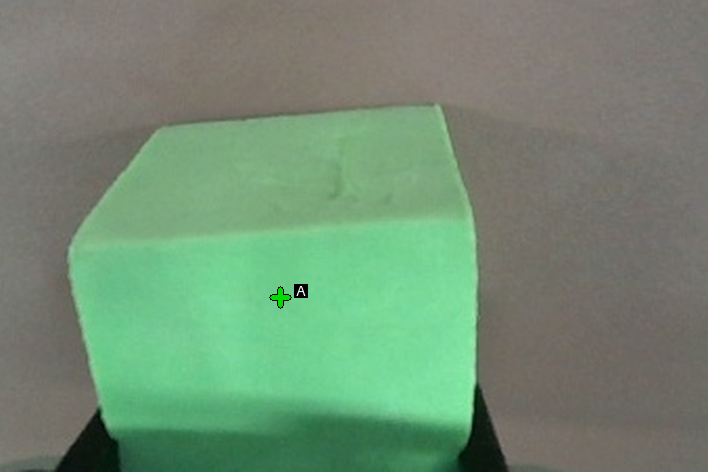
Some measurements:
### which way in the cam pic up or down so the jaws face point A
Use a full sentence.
In the camera picture, the jaws need to travel toward point A by going up.

